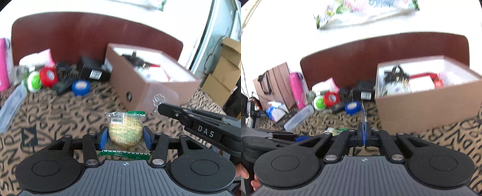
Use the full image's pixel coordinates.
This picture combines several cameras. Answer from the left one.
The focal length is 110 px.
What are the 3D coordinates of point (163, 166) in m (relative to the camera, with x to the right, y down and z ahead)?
(0.023, 0.038, 0.056)

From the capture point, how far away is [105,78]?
38.8 centimetres

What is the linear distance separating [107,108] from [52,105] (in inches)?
6.08

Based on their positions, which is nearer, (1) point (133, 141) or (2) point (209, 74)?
(1) point (133, 141)

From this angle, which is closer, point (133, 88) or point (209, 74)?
point (133, 88)

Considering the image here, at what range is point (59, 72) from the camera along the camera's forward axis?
341 mm

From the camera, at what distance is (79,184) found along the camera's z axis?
4.1 centimetres

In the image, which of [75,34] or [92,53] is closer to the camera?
[75,34]

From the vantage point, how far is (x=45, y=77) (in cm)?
27.5

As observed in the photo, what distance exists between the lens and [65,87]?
0.979ft

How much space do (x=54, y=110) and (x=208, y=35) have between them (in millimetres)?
1114

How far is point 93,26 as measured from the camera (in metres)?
0.33

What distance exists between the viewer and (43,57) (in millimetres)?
297

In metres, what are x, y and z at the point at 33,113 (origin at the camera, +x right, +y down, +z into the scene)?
(-0.232, 0.027, 0.215)

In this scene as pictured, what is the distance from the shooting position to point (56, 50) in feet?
1.06

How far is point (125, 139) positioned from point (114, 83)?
269 mm

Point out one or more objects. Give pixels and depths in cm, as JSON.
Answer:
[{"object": "wrapped biscuit", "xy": [126, 132], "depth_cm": 13.4}]

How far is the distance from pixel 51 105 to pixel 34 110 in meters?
0.05
